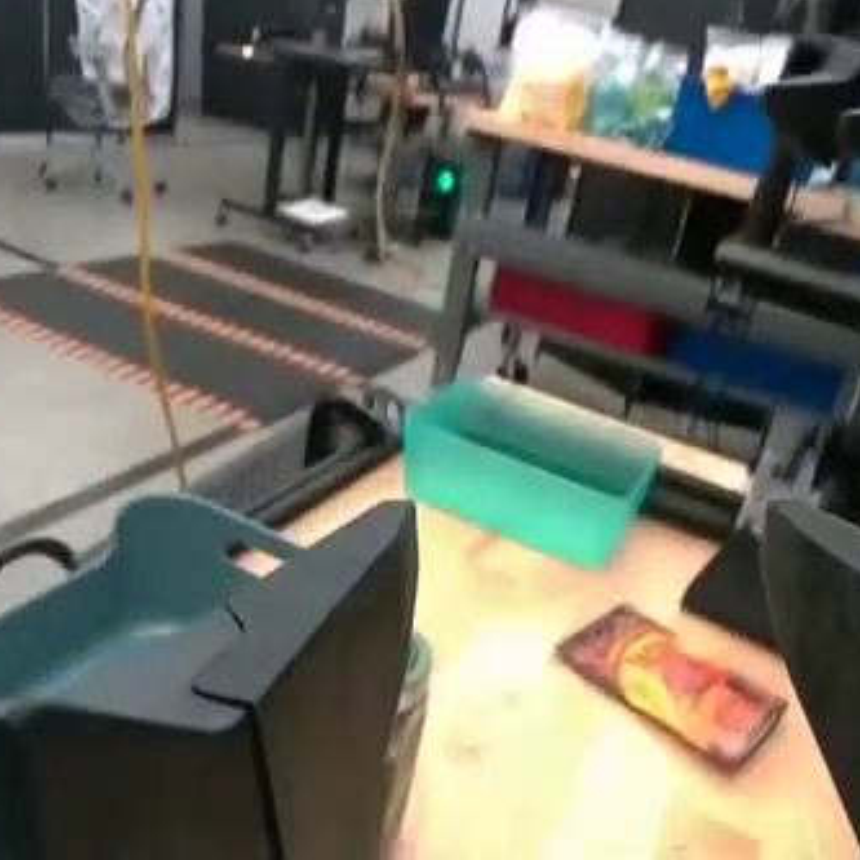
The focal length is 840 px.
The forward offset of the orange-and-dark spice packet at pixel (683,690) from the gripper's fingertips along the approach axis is 31.2cm.
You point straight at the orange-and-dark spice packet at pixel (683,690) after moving 9.3cm to the right and 27.4cm down.
